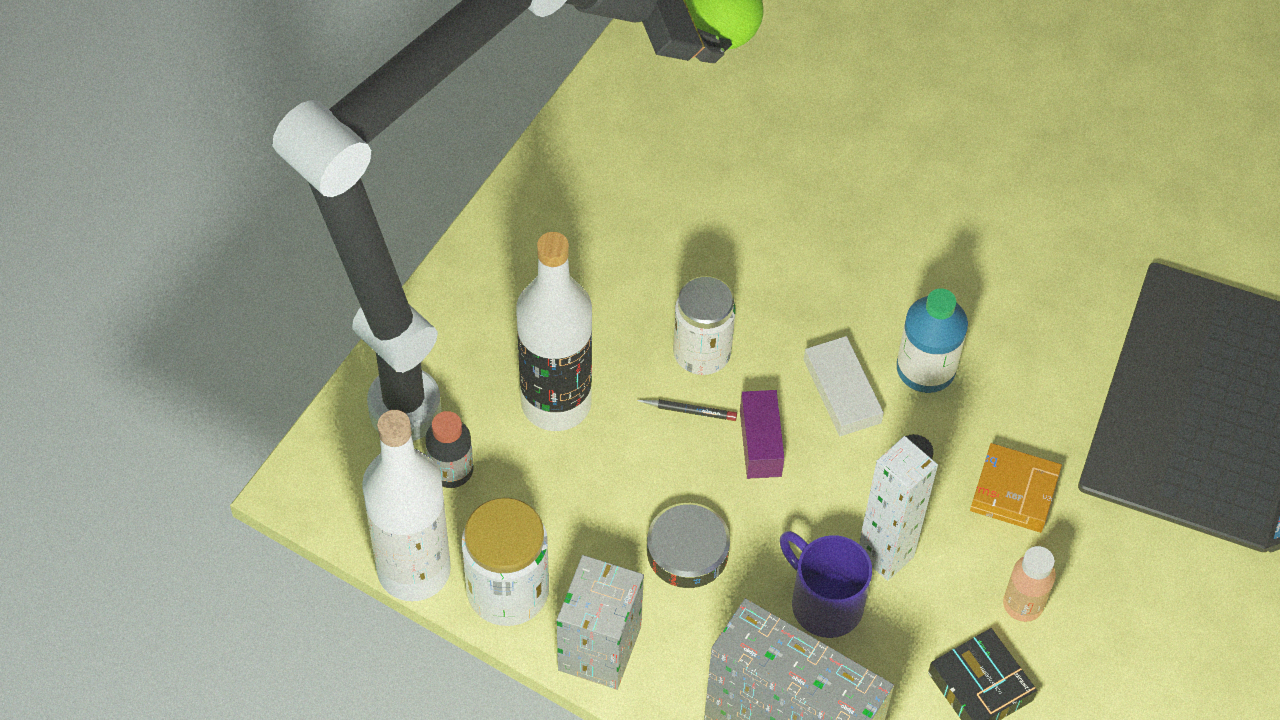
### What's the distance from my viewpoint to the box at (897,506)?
7.8 feet

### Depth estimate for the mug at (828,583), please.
8.2 feet

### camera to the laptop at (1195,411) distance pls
8.6 feet

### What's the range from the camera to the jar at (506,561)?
7.8 feet

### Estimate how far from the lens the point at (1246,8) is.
9.5 feet

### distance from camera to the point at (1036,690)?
8.0 feet

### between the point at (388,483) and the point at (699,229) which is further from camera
The point at (699,229)

